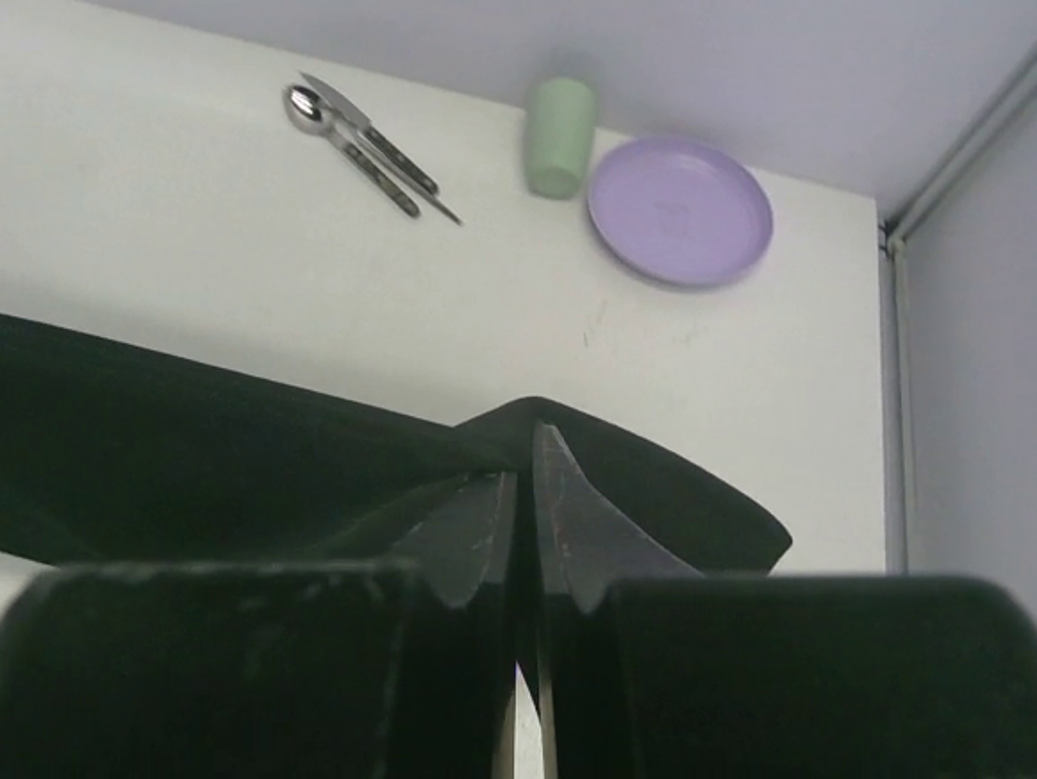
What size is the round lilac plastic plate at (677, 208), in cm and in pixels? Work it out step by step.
Real size ≈ 19.7 cm
Opposite edges: (596, 169), (764, 253)
Apparent size = √((764 − 596)² + (253 − 169)²) = 188 px
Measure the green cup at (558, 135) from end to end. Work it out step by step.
Real size ≈ 12.2 cm
Opposite edges: (551, 196), (566, 79)
Apparent size = √((566 − 551)² + (196 − 79)²) = 118 px
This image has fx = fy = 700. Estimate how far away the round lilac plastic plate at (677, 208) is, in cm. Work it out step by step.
Depth = focal length × real size ÷ apparent size = 700 × 19.7 ÷ 188 = 73.4 cm
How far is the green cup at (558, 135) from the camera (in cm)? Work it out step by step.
Depth = focal length × real size ÷ apparent size = 700 × 12.2 ÷ 118 = 72.4 cm
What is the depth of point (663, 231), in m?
0.734
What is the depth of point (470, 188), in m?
0.743
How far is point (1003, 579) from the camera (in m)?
0.522
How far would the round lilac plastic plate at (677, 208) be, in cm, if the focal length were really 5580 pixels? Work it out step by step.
Depth = focal length × real size ÷ apparent size = 5580 × 19.7 ÷ 188 = 584.7 cm
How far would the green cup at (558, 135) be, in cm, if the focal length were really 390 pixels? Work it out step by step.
Depth = focal length × real size ÷ apparent size = 390 × 12.2 ÷ 118 = 40.3 cm
